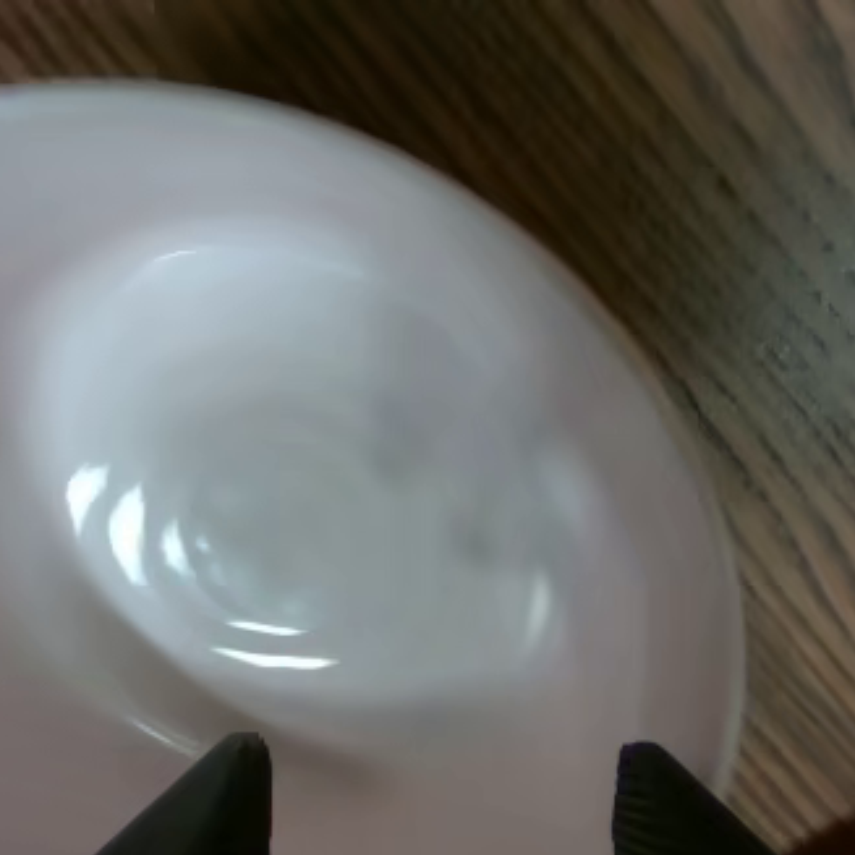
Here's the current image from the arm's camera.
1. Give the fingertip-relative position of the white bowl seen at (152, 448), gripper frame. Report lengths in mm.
45 mm to the left, 19 mm up, 47 mm forward
